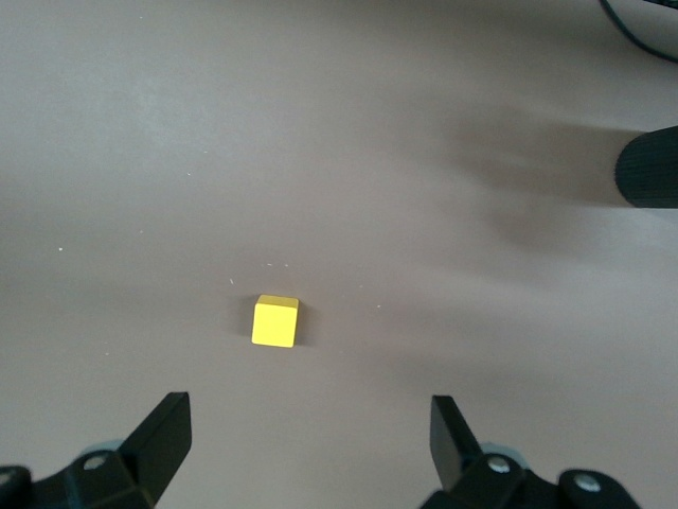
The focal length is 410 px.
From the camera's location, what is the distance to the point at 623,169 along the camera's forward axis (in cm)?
50.5

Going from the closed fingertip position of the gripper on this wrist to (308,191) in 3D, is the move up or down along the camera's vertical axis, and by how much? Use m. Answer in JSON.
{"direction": "up", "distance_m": 0.142}

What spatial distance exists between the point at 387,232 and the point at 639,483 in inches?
20.08

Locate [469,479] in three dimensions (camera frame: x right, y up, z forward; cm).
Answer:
(3.1, -5.5, 10.0)

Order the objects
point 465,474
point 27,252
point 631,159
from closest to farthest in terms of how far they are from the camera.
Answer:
point 465,474
point 631,159
point 27,252

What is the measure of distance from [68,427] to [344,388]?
0.380m

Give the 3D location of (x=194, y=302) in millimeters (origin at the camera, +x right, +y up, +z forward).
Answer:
(-192, -61, 534)

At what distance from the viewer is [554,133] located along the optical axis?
0.517 metres

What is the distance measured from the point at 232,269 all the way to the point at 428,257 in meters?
0.254

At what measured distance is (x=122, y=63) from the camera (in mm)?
497

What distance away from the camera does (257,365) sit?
547mm

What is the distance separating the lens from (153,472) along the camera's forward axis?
121 millimetres

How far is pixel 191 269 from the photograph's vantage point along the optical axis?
1.736 feet

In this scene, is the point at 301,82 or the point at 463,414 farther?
the point at 463,414

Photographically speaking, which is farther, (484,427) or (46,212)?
(484,427)

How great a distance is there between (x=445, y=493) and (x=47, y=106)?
0.613m

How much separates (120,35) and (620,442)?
2.790 ft

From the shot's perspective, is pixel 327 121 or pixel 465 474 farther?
pixel 327 121

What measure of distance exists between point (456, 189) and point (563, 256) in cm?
16.9

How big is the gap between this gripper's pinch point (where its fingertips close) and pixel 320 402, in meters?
0.415

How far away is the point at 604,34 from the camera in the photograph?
50.3 cm

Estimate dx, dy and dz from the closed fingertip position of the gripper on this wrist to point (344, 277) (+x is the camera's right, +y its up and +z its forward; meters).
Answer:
(0.015, 0.032, 0.370)

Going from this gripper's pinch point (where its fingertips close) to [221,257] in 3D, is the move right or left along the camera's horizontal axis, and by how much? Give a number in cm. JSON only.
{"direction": "left", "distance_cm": 14.3}

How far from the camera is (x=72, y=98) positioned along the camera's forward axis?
500mm

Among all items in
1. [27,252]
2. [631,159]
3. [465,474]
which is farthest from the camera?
[27,252]

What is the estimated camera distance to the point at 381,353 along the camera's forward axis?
1.797ft

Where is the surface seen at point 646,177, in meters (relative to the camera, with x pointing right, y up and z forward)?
(0.348, 0.090, 0.463)
